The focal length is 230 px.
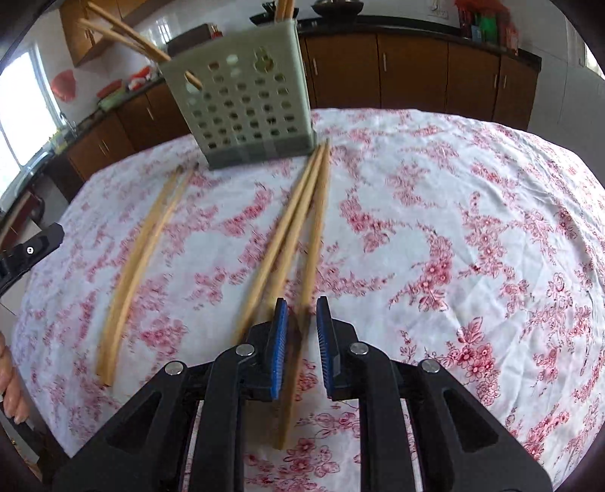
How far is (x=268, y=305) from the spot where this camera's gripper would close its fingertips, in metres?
0.02

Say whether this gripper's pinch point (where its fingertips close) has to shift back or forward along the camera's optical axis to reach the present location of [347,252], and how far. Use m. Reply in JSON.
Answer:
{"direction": "forward", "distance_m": 0.022}

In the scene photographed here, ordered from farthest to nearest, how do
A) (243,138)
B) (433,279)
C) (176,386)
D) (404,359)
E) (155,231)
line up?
(243,138) > (155,231) > (433,279) > (404,359) > (176,386)

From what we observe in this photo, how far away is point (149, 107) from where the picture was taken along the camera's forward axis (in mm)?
1177

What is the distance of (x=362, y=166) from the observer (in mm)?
208

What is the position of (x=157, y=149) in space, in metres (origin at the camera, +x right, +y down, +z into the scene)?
(-0.273, -0.182, 0.353)

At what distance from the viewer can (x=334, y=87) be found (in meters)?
1.08

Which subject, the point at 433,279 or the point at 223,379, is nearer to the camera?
the point at 223,379

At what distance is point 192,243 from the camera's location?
0.18 meters

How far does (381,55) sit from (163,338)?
55.09 inches

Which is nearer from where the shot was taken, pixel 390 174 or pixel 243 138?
pixel 390 174

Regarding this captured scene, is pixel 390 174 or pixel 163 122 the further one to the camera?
pixel 163 122

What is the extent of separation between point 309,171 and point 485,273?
168 mm

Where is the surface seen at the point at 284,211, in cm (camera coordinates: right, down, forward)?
(-1.4, -2.7, 18.5)

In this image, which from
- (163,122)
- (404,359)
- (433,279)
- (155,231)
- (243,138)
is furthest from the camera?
(163,122)

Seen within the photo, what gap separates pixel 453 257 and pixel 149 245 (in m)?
0.25

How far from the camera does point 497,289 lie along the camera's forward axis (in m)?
0.11

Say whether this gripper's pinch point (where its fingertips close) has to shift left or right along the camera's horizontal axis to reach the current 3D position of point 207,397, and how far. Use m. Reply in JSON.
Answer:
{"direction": "left", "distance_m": 0.028}

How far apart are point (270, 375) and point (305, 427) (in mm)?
54

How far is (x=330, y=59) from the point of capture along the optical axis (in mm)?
945

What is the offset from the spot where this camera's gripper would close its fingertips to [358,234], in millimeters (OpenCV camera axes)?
(38, -44, 29)

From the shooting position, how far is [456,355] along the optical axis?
0.10 meters

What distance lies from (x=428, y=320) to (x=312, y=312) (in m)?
0.07

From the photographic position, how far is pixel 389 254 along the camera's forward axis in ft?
0.47

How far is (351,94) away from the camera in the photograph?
110.3 cm

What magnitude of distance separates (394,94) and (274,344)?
1425mm

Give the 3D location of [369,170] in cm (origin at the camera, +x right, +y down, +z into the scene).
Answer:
(6.2, -7.0, 20.3)
